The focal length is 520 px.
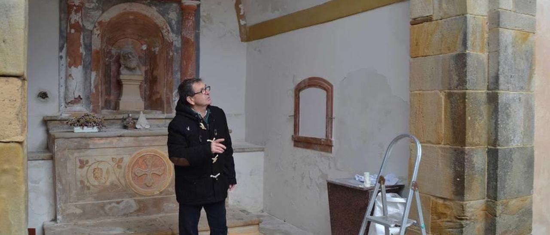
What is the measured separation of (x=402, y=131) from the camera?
4562 mm

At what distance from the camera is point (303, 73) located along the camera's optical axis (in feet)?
20.1

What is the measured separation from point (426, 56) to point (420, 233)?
138 centimetres

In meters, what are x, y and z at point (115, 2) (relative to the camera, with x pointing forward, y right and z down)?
(6.84, -2.08, -1.51)

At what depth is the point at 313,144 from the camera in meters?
5.90

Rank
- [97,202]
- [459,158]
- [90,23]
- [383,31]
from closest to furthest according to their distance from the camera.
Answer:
1. [459,158]
2. [383,31]
3. [97,202]
4. [90,23]

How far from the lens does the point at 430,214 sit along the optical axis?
3988 mm

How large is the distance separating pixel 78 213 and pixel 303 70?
2.94 metres

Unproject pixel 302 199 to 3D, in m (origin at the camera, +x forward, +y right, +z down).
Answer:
(6.12, 0.32, 0.96)

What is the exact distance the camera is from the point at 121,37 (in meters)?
7.45

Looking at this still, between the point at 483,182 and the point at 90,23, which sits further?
the point at 90,23

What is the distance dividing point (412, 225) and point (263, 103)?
333 cm

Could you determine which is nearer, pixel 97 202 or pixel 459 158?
pixel 459 158

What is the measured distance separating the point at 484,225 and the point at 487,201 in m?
0.19

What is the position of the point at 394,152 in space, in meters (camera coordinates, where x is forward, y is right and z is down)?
(4.64, 1.06, 0.31)

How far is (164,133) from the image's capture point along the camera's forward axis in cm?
595

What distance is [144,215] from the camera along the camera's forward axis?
585cm

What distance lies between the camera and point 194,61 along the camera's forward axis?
7.25m

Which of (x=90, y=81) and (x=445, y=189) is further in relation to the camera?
(x=90, y=81)

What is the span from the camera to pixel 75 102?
21.7 ft

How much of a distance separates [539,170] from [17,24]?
13.3ft

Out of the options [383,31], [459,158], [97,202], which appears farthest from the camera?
[97,202]

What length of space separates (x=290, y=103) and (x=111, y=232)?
2536 mm
